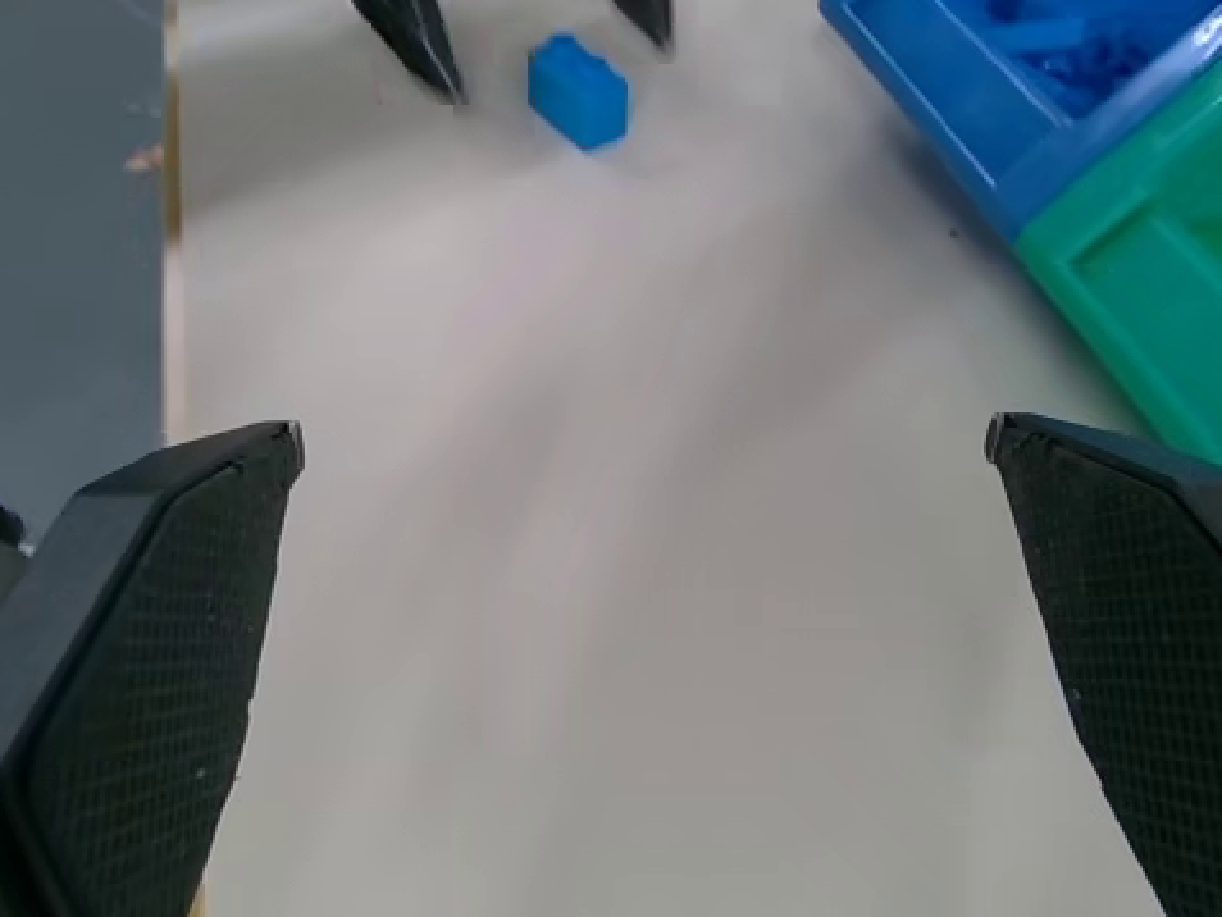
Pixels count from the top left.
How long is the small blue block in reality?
I'd say 3 cm.
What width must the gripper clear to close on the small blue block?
2 cm
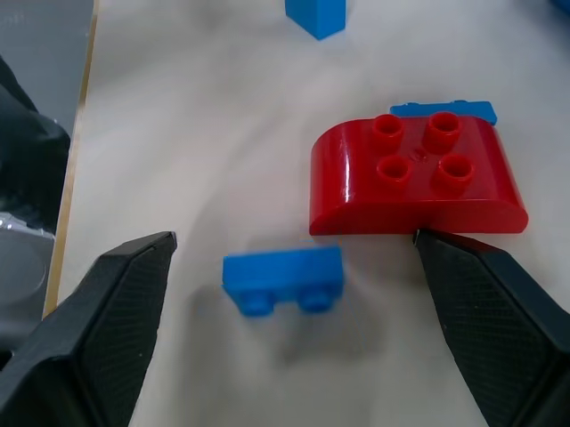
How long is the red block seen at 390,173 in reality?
I'd say 5 cm.
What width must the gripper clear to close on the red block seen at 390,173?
3 cm
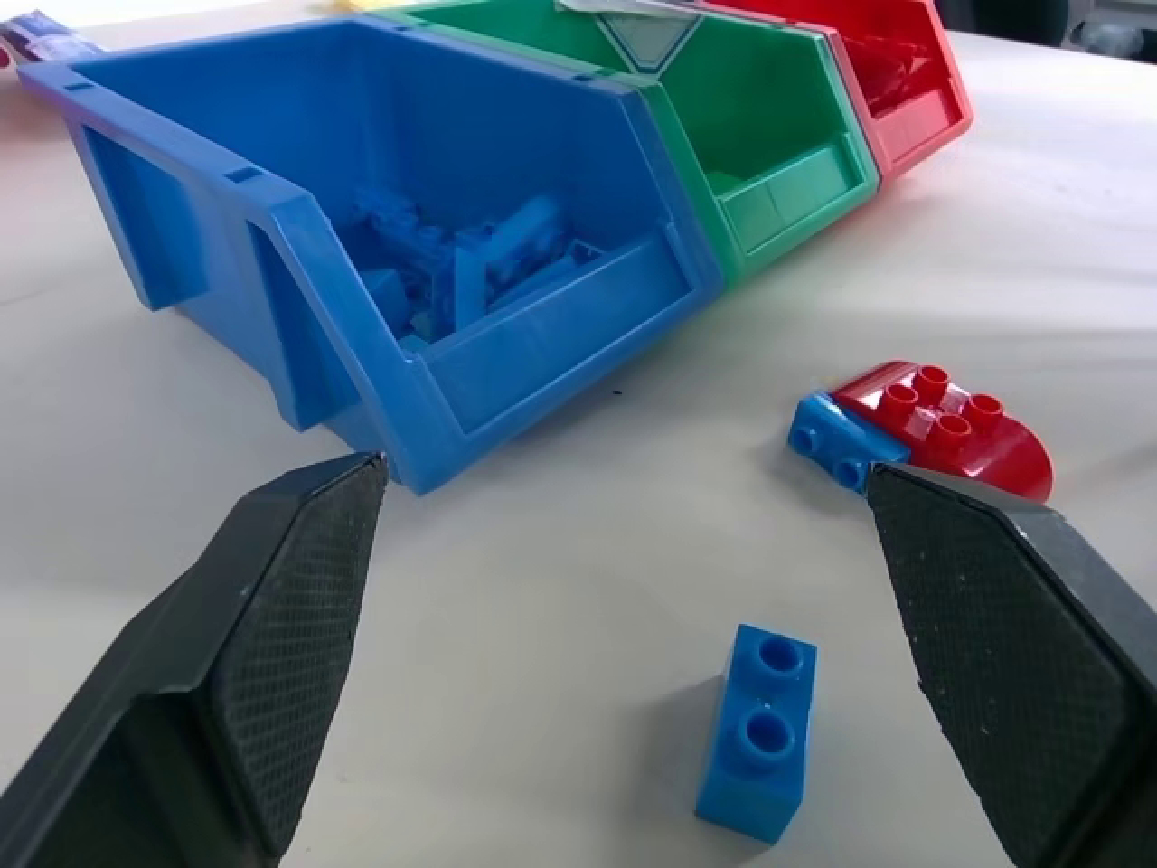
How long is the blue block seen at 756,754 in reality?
I'd say 4 cm.
